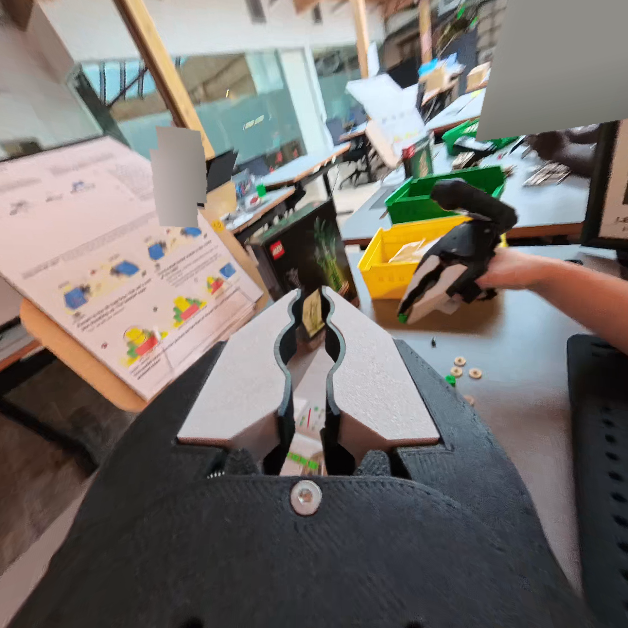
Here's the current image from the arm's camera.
The depth of the lego box at (305, 251) is fifty-two centimetres.
Between the spot at pixel (35, 480) and the spot at pixel (517, 337), the one lying at greater depth is the spot at pixel (35, 480).
From the lens, the spot at pixel (160, 52) is about two hundred thirty-eight centimetres away.
The 3D distance between the lego box at (305, 251) and the spot at pixel (562, 375) comes to forty-five centimetres.
Of the pair the spot at pixel (525, 456) and the spot at pixel (562, 375), the one farther out is the spot at pixel (562, 375).
Measured in 3D, the distance from the spot at pixel (160, 52) to the spot at pixel (517, 337) is three hundred fifty-four centimetres.
The spot at pixel (598, 616) lies at a distance from the spot at pixel (525, 456) of about thirteen centimetres.
When the spot at pixel (598, 616) and the spot at pixel (221, 243) are compared by distance to the camera, the closer is the spot at pixel (598, 616).
